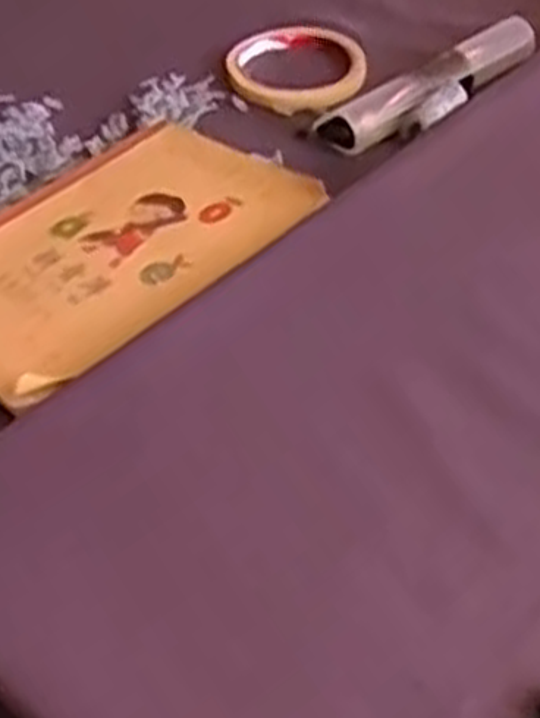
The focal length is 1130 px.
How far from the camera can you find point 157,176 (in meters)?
0.660

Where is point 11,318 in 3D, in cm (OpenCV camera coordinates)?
(-13.1, -2.0, 57.9)

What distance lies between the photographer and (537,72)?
69.2cm

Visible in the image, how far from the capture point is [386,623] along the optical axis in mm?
417

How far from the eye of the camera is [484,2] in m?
0.839

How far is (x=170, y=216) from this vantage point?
25.09 inches

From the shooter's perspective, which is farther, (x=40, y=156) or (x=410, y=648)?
(x=40, y=156)

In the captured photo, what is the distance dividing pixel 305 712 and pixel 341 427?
5.21 inches

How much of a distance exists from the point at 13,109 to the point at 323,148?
21.0 cm

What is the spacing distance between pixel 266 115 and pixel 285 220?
0.142 m

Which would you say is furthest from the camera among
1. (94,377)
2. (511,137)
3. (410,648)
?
(511,137)

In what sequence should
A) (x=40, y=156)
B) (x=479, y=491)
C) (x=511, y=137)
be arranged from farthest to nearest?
(x=40, y=156) → (x=511, y=137) → (x=479, y=491)

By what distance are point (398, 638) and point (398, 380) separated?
0.415 feet

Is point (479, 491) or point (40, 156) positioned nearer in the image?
point (479, 491)

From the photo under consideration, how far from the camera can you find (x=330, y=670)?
40.3cm

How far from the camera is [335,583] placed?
0.431 meters

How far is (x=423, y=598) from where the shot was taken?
0.422m

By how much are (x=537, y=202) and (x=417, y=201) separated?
63 millimetres

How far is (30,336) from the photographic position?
0.571 meters

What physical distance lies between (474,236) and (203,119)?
0.246 metres

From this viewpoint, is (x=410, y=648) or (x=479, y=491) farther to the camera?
(x=479, y=491)

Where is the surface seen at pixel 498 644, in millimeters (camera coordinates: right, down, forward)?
(82, 103, 402)

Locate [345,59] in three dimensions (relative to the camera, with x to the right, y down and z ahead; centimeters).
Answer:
(5.1, -20.3, 76.0)
